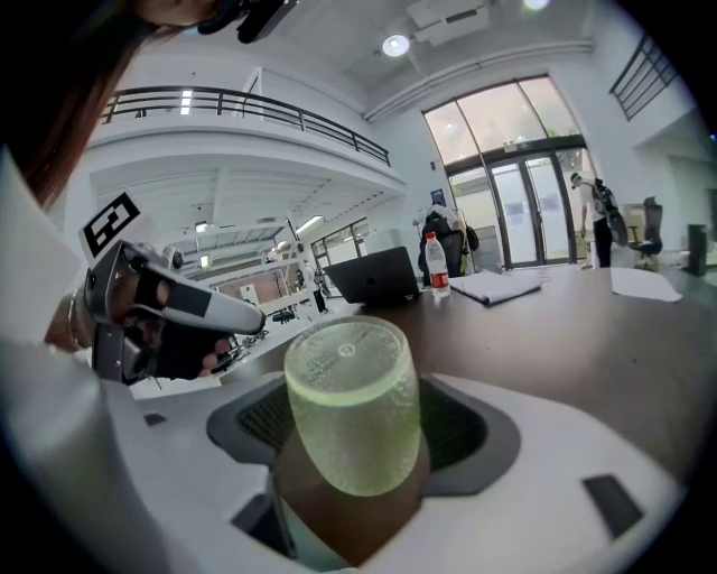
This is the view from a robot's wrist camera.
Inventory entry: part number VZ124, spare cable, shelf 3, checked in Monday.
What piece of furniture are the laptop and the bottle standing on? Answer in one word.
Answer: Table
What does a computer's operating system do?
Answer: It manages the computer's hardware and lets other programs run on it.
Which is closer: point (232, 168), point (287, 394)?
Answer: point (287, 394)
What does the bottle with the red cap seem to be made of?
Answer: Clear plastic
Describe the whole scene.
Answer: A gripper holds or hovers around a translucent, pale green cup at a dark table, with an open laptop, a bottle and some papers further back. Behind the table is a bright, high-ceilinged room with a railed upper level and tall glass doors. A person with a backpack stands near the doors, and another hand-held device with a black and white marker is at the left.
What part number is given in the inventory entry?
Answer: VZ124
